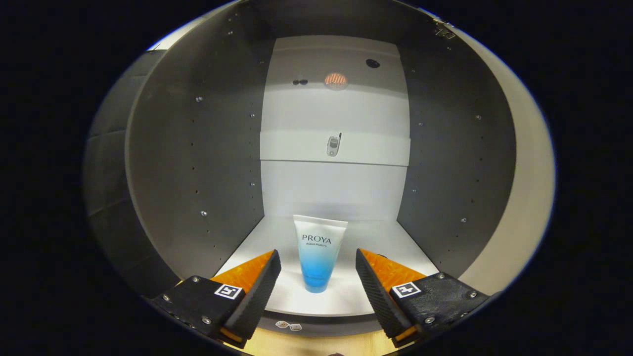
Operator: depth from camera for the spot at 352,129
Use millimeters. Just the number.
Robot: 332
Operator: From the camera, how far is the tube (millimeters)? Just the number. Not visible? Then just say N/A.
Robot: 141
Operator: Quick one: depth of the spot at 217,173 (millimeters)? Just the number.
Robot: 209
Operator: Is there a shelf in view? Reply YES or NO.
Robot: YES
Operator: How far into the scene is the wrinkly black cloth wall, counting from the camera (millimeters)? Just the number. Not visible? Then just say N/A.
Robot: N/A
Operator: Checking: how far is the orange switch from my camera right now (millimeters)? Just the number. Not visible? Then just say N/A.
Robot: N/A
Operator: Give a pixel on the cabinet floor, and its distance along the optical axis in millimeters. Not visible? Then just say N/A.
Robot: 385,237, 303 millimetres
